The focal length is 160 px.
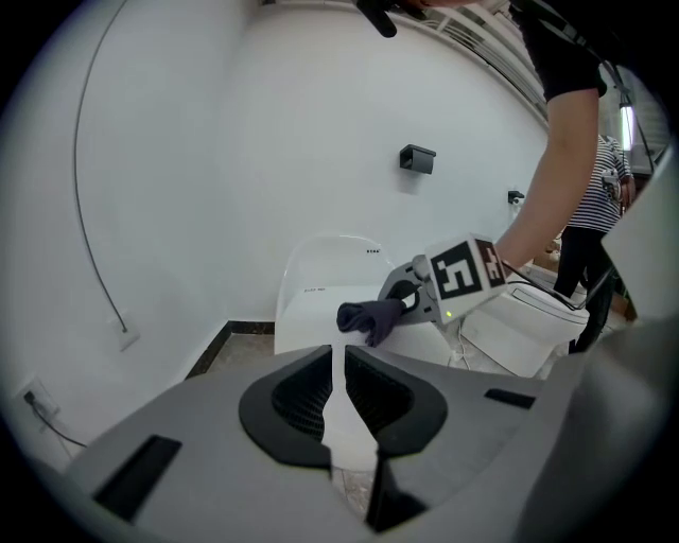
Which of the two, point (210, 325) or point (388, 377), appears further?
point (210, 325)

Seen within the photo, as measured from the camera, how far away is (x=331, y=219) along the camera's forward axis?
0.789 metres

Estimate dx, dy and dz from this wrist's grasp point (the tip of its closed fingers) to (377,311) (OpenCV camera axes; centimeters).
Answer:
(4.4, 0.5, 10.4)

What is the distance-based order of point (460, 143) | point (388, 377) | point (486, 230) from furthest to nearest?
point (486, 230)
point (460, 143)
point (388, 377)

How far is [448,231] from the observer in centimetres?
90.5

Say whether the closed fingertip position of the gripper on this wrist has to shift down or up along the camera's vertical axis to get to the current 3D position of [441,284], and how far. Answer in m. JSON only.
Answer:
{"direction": "up", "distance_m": 0.037}

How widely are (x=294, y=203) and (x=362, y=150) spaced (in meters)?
0.443

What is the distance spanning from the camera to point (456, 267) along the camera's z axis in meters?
0.138

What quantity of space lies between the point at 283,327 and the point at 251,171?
2.486ft

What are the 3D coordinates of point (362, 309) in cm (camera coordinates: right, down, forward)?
(3.1, 5.5, 21.4)

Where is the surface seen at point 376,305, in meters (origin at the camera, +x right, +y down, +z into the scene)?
(0.051, 0.052, 0.220)

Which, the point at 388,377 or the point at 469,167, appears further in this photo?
the point at 469,167

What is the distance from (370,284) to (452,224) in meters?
0.784

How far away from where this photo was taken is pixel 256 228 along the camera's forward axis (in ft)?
2.442

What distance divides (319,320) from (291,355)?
0.275 m

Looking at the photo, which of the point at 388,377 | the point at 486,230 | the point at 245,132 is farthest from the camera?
the point at 486,230

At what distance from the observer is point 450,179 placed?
807mm

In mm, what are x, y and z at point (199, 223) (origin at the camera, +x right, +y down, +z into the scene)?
(-739, -245, 670)

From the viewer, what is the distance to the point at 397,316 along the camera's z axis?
23.1cm

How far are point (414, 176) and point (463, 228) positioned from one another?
0.506m

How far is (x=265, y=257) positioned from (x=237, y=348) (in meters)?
0.528

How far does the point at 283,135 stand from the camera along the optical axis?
0.625m

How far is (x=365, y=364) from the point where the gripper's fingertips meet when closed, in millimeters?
28

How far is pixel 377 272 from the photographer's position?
0.574m

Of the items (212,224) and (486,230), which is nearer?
(212,224)

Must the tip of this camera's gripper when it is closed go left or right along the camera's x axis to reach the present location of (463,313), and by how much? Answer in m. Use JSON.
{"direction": "right", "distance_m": 0.111}

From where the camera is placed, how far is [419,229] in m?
0.874
